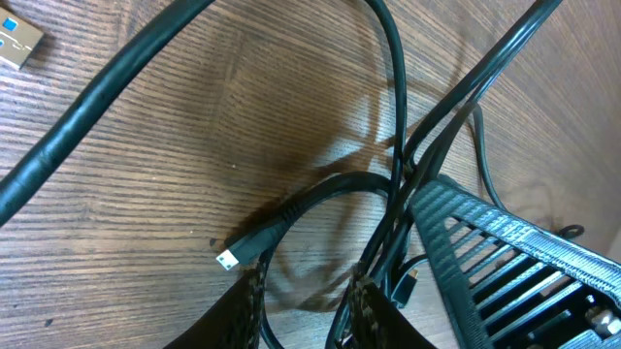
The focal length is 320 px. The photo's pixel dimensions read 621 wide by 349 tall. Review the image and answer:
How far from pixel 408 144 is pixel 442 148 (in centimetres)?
3.5

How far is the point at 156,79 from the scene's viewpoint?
0.108 m

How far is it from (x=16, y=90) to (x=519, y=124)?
1.050 ft

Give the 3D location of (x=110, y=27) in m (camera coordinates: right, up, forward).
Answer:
(-0.062, 0.046, 0.097)

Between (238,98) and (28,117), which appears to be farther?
(238,98)

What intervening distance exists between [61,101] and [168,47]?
37 millimetres

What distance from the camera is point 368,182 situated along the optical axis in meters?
0.179

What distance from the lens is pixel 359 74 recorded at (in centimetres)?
15.6

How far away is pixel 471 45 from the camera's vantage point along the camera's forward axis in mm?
198

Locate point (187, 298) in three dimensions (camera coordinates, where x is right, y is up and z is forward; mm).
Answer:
(-56, -55, 141)

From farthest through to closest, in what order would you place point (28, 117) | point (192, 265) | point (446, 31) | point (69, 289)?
point (446, 31) → point (192, 265) → point (69, 289) → point (28, 117)

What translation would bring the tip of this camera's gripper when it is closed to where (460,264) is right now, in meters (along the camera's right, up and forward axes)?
(0.054, 0.002, 0.015)

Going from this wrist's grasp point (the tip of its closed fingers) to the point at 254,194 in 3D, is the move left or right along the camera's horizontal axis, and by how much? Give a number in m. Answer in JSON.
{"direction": "left", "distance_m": 0.025}

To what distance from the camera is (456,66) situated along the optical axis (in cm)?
19.7

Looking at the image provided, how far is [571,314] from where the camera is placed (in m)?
0.097

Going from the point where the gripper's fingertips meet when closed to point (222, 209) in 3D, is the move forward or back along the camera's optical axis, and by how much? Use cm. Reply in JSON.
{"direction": "forward", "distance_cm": 4.2}

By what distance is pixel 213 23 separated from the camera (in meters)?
0.113

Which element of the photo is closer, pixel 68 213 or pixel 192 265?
pixel 68 213

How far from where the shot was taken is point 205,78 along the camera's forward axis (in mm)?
117

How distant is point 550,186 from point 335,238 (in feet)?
1.033

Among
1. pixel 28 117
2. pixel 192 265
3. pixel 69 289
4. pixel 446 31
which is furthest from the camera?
pixel 446 31

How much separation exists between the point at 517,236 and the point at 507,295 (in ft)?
0.072

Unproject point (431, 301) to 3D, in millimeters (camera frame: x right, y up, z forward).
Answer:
(107, -112, 279)

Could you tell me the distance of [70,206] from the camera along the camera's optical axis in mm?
105

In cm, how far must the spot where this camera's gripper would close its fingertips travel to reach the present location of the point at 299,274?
8.4

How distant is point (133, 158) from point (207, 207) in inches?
1.38

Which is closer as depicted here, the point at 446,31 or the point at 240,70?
the point at 240,70
